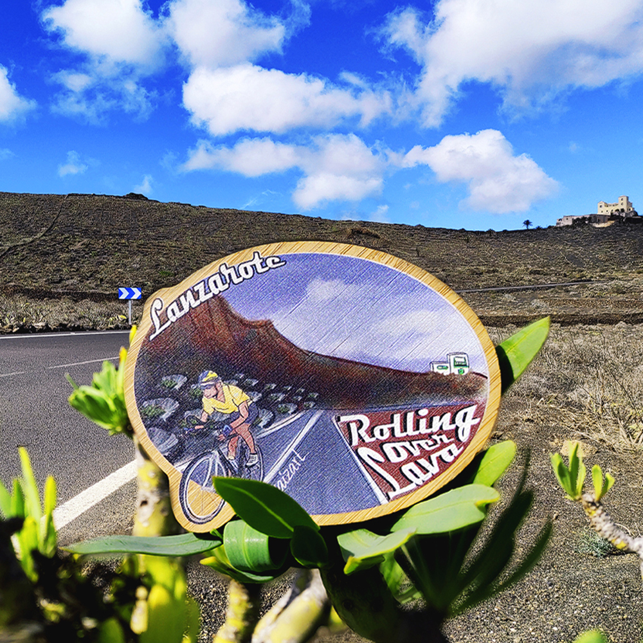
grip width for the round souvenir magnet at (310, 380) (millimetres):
87
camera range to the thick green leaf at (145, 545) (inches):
6.4
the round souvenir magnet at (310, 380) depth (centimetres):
17.8
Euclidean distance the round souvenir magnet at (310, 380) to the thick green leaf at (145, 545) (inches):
2.0
